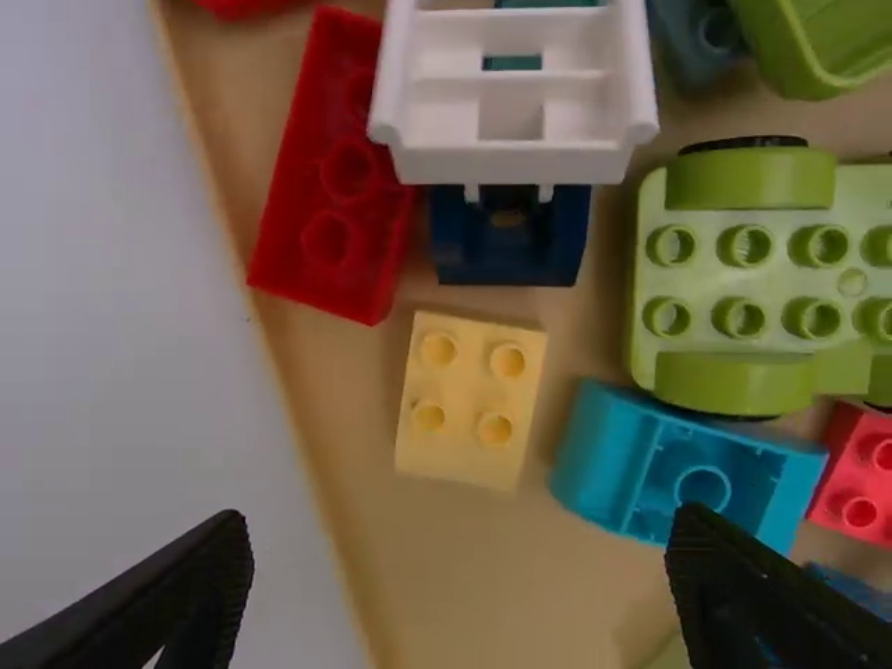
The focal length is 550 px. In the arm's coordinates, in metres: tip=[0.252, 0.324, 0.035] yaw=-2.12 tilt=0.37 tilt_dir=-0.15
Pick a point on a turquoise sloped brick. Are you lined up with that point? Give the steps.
Turquoise sloped brick: at (683, 466)
Going straight down, the gripper lands at: (483, 463)
Gap right in the image ≈ 0.046 m
Gap up in the image ≈ 0.002 m
Image right, in the arm's axes = (cos(yaw), sin(yaw)) = (cos(-2.12), sin(-2.12)) = (-0.522, -0.853)
Image up, in the arm's axes = (-sin(yaw), cos(yaw)) = (0.853, -0.522)
Move = gap right × image right + gap up × image up = 0.046 × (-0.522, -0.853) + 0.002 × (0.853, -0.522) = (-0.022, -0.040) m
Target = tip + move = (0.252, 0.324) + (-0.022, -0.040) = (0.230, 0.284) m
Length of the move = √((-0.022)² + (-0.040)²) = 0.046 m
Lined up (within 0.02 m)? 0.046 ≥ 0.02, so no
